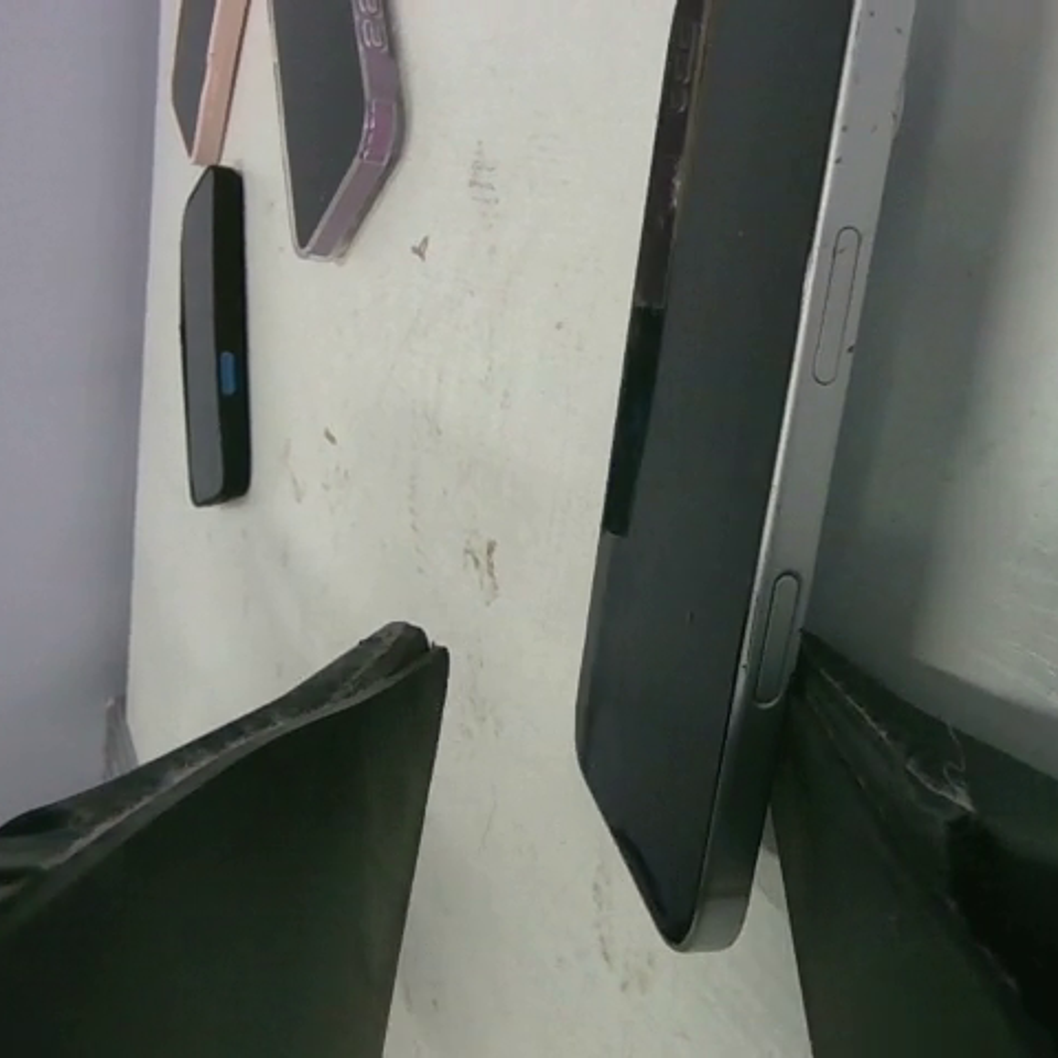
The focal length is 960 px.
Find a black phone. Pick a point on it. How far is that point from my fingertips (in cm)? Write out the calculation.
Where the fingertips would meet: pixel (597, 645), depth ≈ 14.9 cm
Black phone: pixel (212, 214), depth ≈ 42.1 cm
Ahead = object depth - fingertip depth = 42.1 - 14.9 = 27.2 cm
Right of the fingertips ≈ -17.6 cm
Down from the fingertips ≈ -15.7 cm
Distance = sqrt(ahead^2 + right^2 + down^2) = sqrt(27.2^2 + (-17.6)^2 + (-15.7)^2) = 36.0 cm
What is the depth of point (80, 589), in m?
0.722
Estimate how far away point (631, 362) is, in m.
0.165
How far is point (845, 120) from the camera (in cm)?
10.5
